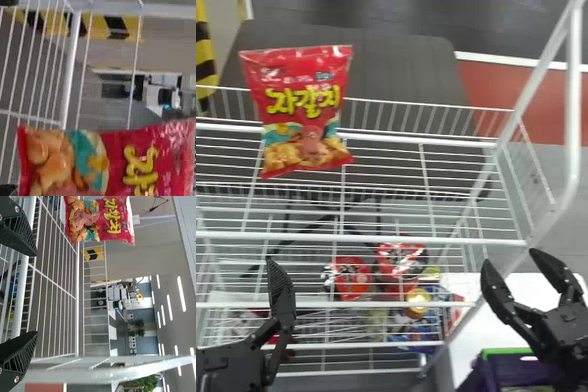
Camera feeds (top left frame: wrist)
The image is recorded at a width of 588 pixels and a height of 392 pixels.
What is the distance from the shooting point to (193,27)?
5.168 feet

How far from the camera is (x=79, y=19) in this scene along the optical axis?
59.6 cm

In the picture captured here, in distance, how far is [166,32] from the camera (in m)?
1.608

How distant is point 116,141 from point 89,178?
5.5 centimetres

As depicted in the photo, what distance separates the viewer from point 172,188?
474mm

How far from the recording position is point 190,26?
1.579 metres

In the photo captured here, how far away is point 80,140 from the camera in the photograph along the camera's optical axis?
1.589 ft

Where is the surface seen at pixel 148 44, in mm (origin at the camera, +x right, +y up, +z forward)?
(233, 246, 1762)

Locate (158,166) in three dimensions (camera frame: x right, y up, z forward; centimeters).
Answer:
(7.4, -8.4, 46.9)

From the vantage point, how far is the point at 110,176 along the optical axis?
466mm

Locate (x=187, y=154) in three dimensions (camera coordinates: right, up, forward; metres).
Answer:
(0.115, -0.073, 0.484)

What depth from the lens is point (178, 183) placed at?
0.476m

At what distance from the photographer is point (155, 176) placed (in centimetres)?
46.7

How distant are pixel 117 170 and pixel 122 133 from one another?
0.155ft
